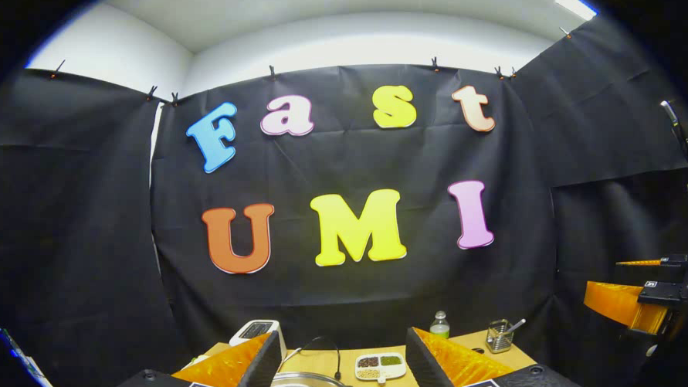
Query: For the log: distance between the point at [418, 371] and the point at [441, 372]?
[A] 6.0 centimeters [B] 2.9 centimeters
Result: [B]
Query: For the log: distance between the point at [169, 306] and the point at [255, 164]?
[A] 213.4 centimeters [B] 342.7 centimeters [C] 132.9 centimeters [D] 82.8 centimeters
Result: [D]
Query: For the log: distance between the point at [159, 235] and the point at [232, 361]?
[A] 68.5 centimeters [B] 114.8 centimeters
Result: [B]
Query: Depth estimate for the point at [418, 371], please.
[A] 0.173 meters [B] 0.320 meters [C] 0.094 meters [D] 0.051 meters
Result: [C]
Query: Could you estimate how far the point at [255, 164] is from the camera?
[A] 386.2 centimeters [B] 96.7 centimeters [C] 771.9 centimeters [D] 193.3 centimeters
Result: [B]
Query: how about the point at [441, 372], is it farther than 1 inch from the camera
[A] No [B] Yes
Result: [B]
